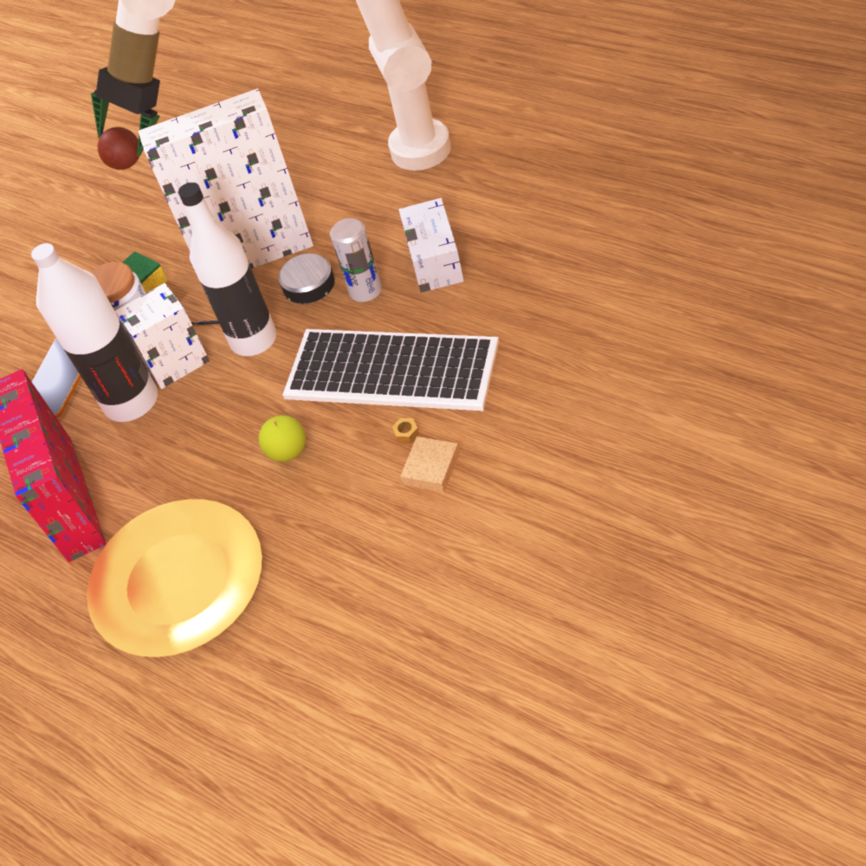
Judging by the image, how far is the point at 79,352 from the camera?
162.6 cm

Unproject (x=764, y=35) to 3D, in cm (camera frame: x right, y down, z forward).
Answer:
(58.3, -70.1, 205.2)

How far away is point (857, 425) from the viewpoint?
1.53m

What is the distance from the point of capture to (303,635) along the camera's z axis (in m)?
1.48

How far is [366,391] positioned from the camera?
1.68m

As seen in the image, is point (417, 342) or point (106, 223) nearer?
point (417, 342)

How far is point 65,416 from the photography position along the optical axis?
1.78 metres

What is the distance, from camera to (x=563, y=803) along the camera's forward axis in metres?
1.29

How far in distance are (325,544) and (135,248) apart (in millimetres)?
731

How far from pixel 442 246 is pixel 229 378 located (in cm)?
38.0

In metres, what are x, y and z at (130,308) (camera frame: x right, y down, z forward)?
(-0.447, -0.183, 1.719)

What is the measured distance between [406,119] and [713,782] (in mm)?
1165

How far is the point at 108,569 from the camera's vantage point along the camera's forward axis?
157.4 cm

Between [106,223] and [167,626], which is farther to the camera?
[106,223]

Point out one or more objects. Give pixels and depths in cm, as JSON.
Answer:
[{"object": "can", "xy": [356, 260], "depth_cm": 174.2}, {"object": "ball", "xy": [118, 148], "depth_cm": 180.0}]

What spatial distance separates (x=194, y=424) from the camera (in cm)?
172.2

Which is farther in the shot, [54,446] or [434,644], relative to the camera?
[54,446]

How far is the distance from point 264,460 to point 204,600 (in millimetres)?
231
